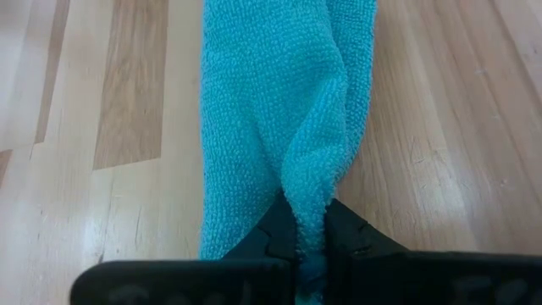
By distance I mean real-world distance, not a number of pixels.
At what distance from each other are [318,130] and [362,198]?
0.141 ft

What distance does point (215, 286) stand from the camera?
0.035 metres

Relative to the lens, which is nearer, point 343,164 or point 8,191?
point 343,164

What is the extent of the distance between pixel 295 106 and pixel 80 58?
15.2 cm

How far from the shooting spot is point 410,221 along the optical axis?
0.113 m

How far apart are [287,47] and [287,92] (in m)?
0.018

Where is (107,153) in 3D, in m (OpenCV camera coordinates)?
(-0.089, 0.000, 0.147)

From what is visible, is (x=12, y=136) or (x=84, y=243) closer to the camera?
(x=84, y=243)

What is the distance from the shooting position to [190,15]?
16.3 cm

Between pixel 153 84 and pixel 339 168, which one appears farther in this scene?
pixel 153 84

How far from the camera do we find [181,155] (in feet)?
0.450

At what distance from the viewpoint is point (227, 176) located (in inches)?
4.00

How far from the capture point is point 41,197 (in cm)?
14.9

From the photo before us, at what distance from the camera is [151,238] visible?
5.02 inches

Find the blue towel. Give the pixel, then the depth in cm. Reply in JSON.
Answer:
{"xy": [275, 111], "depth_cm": 10.5}

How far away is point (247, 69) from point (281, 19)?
24mm

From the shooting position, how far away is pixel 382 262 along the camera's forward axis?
0.052 m

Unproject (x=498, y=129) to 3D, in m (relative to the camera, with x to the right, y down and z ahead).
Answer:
(0.096, -0.010, 0.115)
